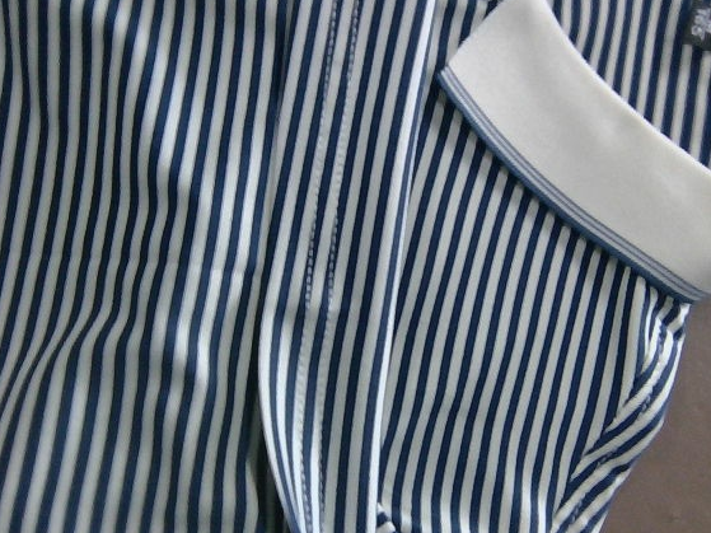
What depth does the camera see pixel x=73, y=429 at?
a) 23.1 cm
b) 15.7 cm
b) 15.7 cm
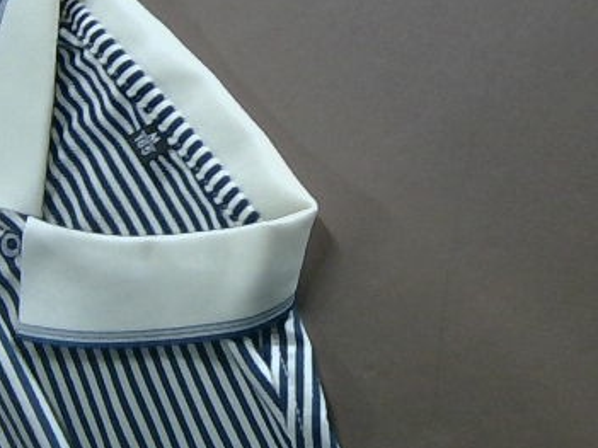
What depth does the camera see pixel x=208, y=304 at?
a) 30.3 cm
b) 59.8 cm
a) 30.3 cm
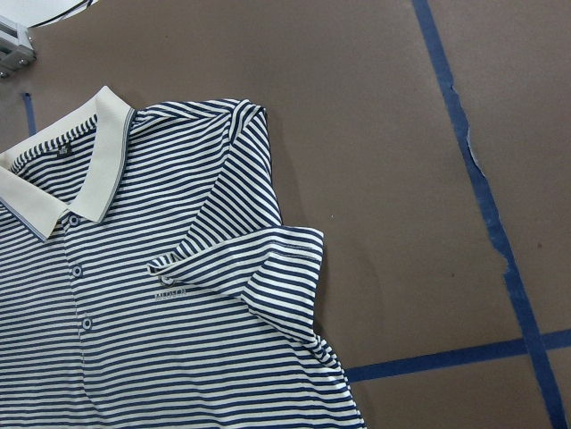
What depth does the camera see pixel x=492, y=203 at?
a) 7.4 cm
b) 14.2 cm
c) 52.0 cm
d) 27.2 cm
d) 27.2 cm
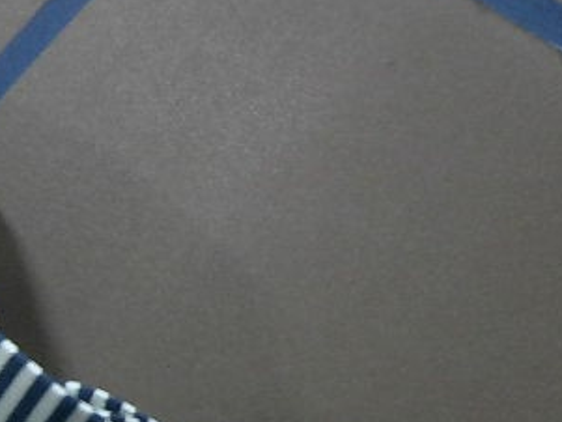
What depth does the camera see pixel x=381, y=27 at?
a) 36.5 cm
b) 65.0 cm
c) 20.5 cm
c) 20.5 cm
